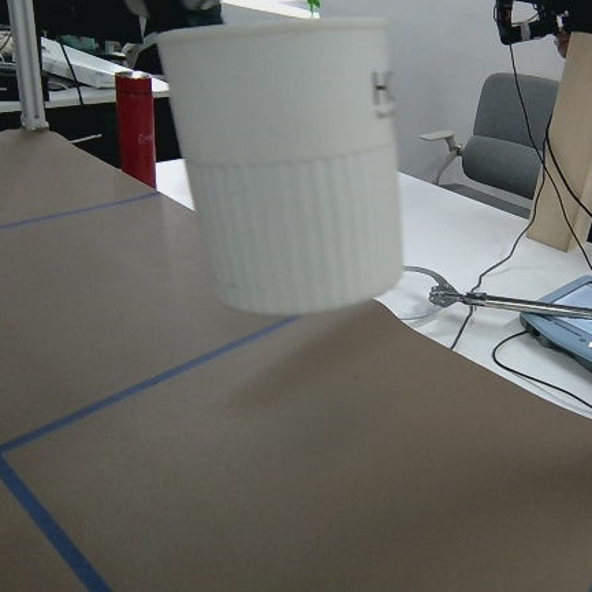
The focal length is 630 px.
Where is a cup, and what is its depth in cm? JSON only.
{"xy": [282, 105], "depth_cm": 21.2}
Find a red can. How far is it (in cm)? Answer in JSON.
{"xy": [136, 119], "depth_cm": 117.4}
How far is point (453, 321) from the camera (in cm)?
94.4
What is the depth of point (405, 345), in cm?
68.6
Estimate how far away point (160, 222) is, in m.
0.900
